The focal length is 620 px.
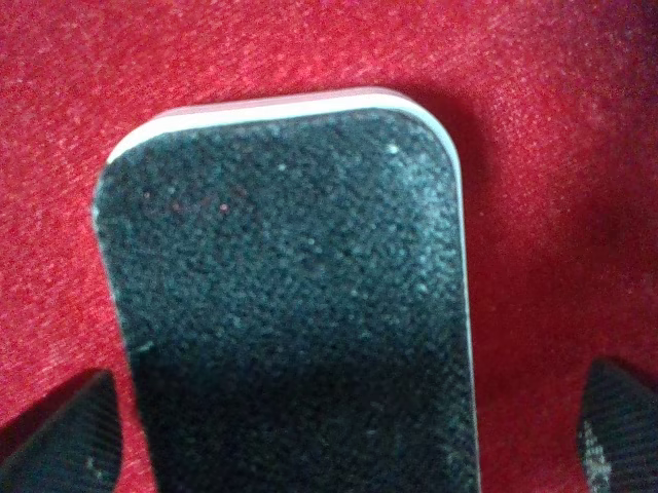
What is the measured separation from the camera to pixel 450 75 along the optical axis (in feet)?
0.379

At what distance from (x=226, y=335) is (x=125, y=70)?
2.10 inches

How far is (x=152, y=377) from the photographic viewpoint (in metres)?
0.097

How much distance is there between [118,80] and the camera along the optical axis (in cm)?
11.4

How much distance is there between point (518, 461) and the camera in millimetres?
139

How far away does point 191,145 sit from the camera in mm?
88

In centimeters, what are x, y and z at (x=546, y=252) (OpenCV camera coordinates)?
(4.4, 0.2, 12.6)

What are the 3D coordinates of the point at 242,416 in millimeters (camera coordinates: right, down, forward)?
(-14, 27, 99)

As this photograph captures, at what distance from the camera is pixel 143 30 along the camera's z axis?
0.112 metres

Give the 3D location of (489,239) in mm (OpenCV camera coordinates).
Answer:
(32, -1, 125)

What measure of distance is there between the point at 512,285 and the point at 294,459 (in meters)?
0.057

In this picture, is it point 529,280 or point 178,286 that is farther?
point 529,280

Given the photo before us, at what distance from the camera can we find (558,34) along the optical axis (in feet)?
0.376

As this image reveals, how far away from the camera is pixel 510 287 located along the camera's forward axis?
12.8 centimetres

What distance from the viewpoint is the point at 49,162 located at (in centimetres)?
11.9

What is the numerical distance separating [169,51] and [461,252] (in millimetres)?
63

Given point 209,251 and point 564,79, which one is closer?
point 209,251

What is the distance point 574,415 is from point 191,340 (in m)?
0.087

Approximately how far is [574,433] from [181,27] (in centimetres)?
11.6
